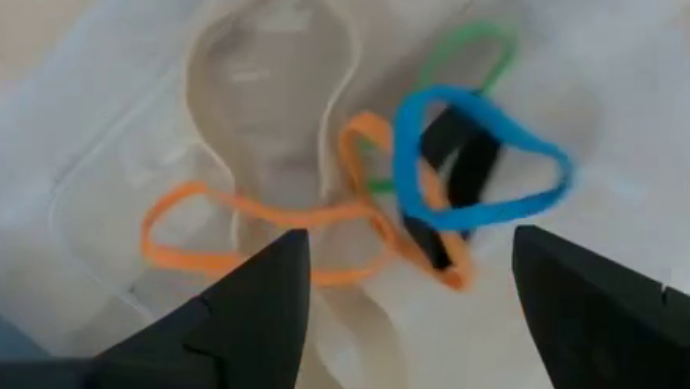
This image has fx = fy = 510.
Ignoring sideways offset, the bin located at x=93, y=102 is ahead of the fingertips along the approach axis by 6.2 cm.
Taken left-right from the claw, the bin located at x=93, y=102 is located 9.7 cm left.
